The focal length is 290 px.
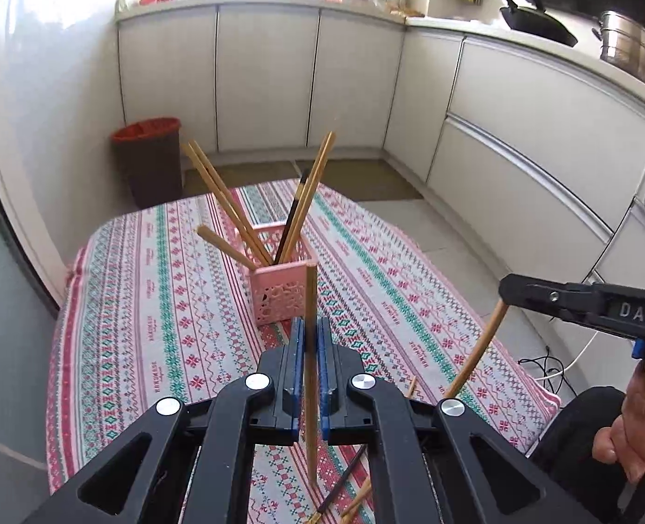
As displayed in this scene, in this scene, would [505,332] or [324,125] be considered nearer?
[505,332]

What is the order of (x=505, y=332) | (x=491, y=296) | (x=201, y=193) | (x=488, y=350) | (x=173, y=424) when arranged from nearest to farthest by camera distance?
(x=173, y=424) < (x=488, y=350) < (x=505, y=332) < (x=491, y=296) < (x=201, y=193)

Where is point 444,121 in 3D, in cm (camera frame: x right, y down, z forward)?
(46.4, -52.5, 91.8)

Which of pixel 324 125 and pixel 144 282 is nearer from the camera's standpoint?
pixel 144 282

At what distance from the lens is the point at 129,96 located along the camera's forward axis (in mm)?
796

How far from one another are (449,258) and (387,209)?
31.5cm

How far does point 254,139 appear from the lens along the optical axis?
3.755ft

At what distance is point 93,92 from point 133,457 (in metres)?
0.996

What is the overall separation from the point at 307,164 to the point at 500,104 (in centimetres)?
88.2

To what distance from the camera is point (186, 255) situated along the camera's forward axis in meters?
0.416

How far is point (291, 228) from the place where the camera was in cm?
33.0

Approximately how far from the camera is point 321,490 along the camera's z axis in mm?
210

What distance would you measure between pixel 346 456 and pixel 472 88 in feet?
3.414

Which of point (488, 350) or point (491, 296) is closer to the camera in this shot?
point (488, 350)

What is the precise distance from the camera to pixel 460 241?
0.997 metres

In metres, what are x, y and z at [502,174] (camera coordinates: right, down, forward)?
(0.561, -0.269, 0.732)

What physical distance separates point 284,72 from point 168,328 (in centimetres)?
106.7

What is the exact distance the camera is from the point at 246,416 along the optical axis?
0.066m

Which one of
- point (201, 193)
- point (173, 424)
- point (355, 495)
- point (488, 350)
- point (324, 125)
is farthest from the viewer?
point (324, 125)

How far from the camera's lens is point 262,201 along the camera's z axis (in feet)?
1.747

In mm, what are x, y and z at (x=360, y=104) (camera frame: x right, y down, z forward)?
(180, -718, 1162)

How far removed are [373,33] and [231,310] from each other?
4.037 ft

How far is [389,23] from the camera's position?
0.899 metres
